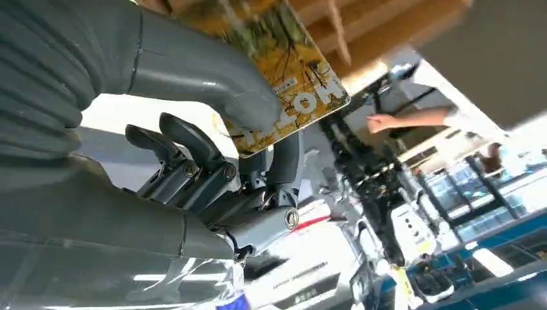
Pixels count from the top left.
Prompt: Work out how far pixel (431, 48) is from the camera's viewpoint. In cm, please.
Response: Approximately 27.8 centimeters.

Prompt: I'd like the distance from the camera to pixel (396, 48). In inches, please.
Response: Looks like 8.2 inches.

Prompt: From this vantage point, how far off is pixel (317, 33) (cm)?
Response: It's roughly 19.8 centimeters from the lens.

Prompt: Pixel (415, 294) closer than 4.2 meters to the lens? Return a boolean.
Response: True

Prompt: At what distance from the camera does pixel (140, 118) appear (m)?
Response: Approximately 0.366 meters.

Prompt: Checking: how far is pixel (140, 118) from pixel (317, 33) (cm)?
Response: 26.9 centimeters

